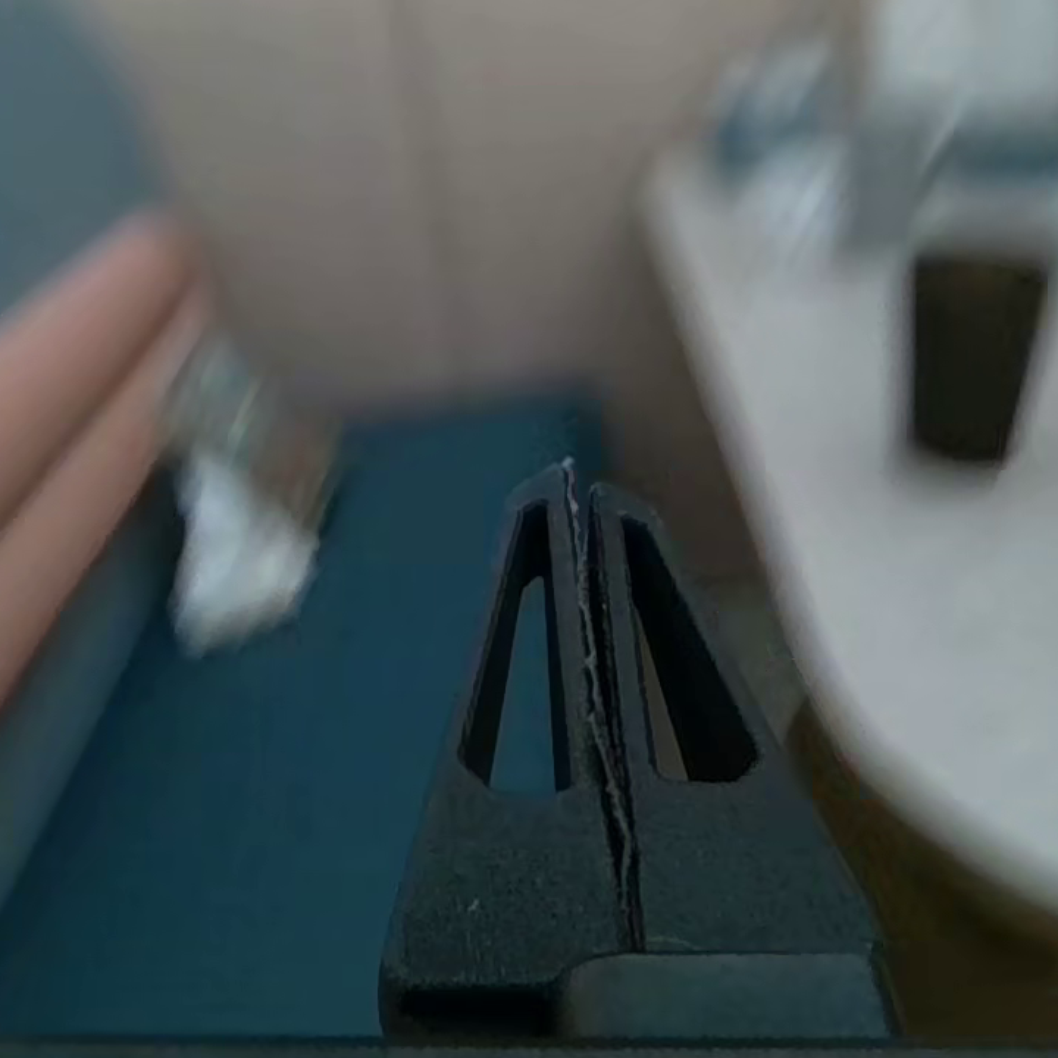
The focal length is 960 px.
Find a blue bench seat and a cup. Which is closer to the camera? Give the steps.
Blue bench seat: at (249, 825), depth ≈ 79.4 cm
Cup: at (972, 351), depth ≈ 47.7 cm
Compare the depths: 47.7 < 79.4
Answer: cup
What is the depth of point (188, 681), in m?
0.97
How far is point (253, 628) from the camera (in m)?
1.03
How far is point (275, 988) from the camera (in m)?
0.66
